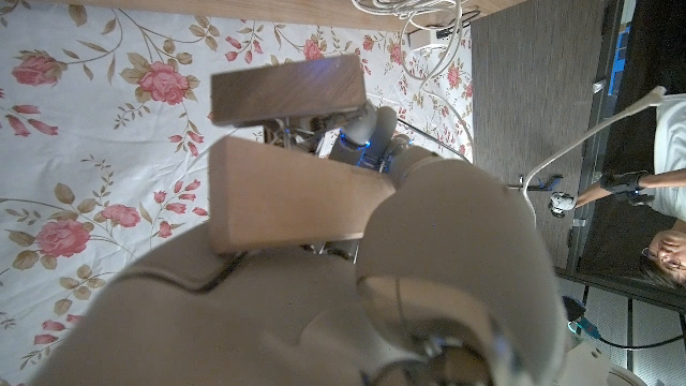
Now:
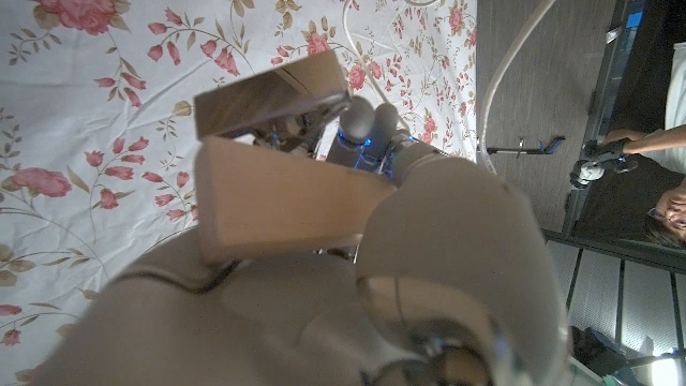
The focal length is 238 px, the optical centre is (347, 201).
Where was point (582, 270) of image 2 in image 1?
[589, 308]
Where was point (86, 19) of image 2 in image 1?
[168, 94]
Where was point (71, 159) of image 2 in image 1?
[143, 197]
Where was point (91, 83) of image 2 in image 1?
[166, 139]
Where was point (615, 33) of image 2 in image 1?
[601, 85]
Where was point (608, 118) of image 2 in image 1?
[602, 159]
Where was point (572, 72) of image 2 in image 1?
[565, 117]
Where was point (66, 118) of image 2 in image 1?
[145, 166]
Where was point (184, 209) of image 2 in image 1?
hidden
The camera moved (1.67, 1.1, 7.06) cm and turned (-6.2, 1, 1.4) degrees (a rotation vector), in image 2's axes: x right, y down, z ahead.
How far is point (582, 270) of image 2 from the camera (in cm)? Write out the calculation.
Same point in image 1: (589, 308)
Lens distortion: small, but non-square pixels can throw off triangulation
Depth by eye ≈ 158.6 cm
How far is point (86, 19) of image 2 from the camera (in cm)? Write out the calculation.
Same point in image 1: (168, 94)
Lens distortion: small, but non-square pixels can throw off triangulation
Depth by eye ≈ 28.4 cm
